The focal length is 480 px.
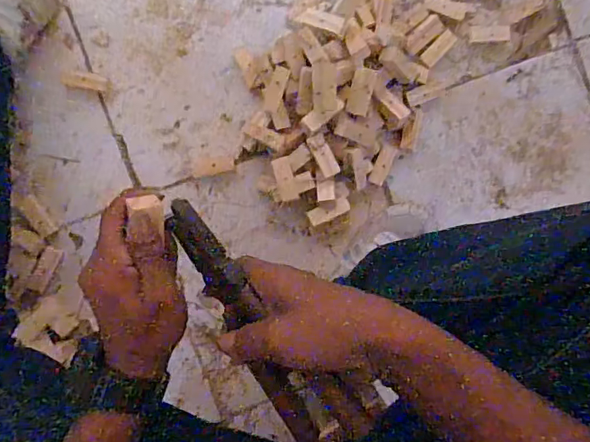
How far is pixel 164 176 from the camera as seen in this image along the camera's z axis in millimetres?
602

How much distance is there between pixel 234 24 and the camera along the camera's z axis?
23.87 inches

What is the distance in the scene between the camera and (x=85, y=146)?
598 mm

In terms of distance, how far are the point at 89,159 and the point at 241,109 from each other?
196 millimetres

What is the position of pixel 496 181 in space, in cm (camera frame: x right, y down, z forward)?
(26.5, -5.2, 62.5)

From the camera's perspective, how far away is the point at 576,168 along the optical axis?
0.628 metres

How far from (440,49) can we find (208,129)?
310 mm

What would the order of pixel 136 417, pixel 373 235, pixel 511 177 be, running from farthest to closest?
pixel 511 177 → pixel 373 235 → pixel 136 417

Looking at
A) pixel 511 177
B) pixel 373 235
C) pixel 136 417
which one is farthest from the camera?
pixel 511 177

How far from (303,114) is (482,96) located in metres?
0.245

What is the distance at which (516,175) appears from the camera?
0.627m

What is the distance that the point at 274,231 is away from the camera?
2.014ft

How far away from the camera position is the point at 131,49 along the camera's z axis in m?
0.600

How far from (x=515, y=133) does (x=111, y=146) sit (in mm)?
518

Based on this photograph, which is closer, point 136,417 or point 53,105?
point 136,417

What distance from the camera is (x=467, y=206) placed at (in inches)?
24.61

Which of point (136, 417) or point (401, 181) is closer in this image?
point (136, 417)

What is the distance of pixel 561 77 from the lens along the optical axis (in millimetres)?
622

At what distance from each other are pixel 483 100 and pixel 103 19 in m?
0.492

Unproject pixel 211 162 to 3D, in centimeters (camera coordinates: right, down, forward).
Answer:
(-10.5, -7.4, 60.3)

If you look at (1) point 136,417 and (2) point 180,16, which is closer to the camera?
(1) point 136,417

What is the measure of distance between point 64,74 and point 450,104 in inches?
19.11

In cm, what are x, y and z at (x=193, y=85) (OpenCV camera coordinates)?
(-12.7, -17.1, 60.5)
